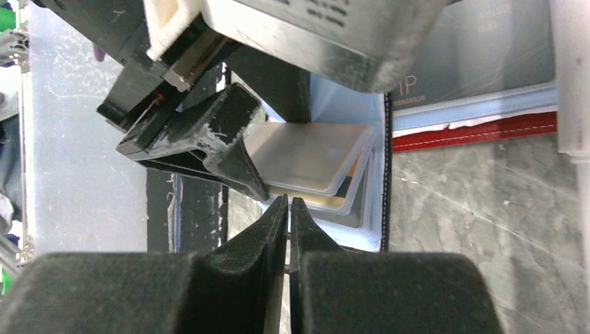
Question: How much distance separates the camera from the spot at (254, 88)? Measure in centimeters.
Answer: About 19.0 cm.

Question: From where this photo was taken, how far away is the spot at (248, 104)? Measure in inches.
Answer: About 3.4 in.

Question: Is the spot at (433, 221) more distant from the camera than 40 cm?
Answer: No.

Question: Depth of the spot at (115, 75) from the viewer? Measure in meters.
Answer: About 0.365 m.

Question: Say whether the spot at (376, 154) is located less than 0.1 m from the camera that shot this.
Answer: No.

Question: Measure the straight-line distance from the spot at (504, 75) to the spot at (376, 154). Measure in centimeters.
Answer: About 7.3 cm.

